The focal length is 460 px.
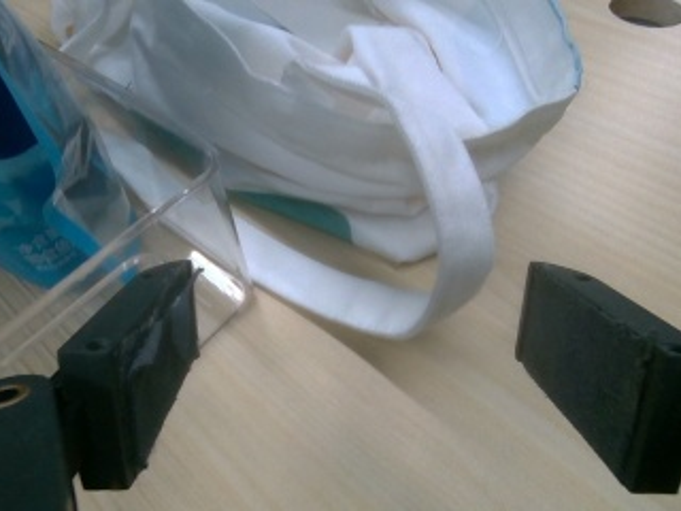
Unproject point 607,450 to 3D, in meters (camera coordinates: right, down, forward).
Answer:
(0.043, 0.032, 0.078)

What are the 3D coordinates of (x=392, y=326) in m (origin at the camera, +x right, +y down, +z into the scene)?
(0.019, 0.026, 0.173)

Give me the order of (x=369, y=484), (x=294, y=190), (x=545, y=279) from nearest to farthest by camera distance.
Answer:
(x=545, y=279)
(x=369, y=484)
(x=294, y=190)

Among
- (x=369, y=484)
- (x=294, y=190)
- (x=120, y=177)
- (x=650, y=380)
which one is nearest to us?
(x=650, y=380)

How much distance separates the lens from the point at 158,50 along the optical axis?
0.22m

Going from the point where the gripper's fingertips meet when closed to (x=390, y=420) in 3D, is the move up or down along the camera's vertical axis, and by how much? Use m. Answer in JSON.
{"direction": "down", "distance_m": 0.055}

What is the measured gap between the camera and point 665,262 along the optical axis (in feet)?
0.70

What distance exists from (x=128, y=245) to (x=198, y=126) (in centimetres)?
11.3

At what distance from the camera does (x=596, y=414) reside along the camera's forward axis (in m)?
0.08

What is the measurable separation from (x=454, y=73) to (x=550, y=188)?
76 mm

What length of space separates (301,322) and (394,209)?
0.07 meters

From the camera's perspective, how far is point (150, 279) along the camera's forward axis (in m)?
0.09

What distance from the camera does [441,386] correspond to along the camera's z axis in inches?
7.11

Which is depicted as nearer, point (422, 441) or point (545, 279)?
point (545, 279)

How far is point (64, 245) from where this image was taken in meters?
0.19

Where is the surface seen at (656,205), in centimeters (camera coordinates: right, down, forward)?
(15.3, -2.4, 23.2)

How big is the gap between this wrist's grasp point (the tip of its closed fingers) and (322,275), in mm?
94

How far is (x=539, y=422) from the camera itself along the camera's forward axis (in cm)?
17.3

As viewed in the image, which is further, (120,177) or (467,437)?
(120,177)

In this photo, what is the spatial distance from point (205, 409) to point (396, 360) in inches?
3.05

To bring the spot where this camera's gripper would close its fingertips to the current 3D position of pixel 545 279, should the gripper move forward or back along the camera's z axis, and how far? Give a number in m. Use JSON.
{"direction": "back", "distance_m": 0.019}

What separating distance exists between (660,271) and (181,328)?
0.21 m

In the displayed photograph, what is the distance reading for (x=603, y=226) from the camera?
0.23m

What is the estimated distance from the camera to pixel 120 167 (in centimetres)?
25.6

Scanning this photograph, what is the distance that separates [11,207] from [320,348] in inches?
4.98

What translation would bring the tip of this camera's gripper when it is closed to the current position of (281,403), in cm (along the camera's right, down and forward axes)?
(-2.5, 5.1, 6.5)

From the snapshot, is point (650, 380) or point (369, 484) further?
point (369, 484)
